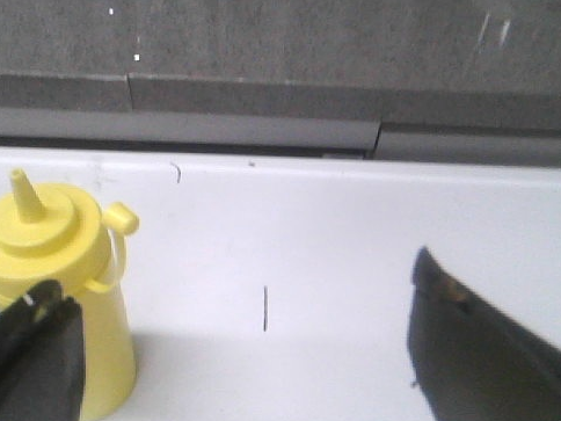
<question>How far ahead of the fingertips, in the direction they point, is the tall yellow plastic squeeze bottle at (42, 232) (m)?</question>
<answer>0.131 m</answer>
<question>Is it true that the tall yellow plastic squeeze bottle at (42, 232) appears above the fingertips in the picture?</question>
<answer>yes</answer>
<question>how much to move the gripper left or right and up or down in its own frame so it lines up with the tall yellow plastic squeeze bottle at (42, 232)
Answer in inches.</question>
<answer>left: 3.5 in, down: 2.0 in</answer>
